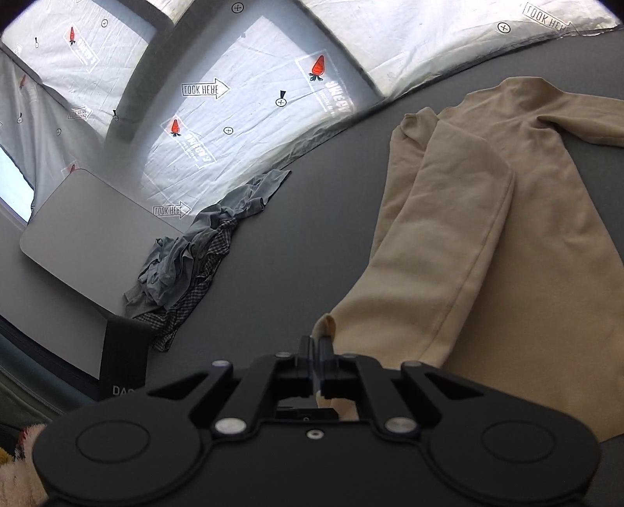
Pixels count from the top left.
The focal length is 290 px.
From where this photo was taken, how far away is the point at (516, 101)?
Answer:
Approximately 28.8 cm.
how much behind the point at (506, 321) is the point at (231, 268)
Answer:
The point at (231, 268) sits 44.0 cm further back.
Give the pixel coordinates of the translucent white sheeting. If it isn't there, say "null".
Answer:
(250, 129)
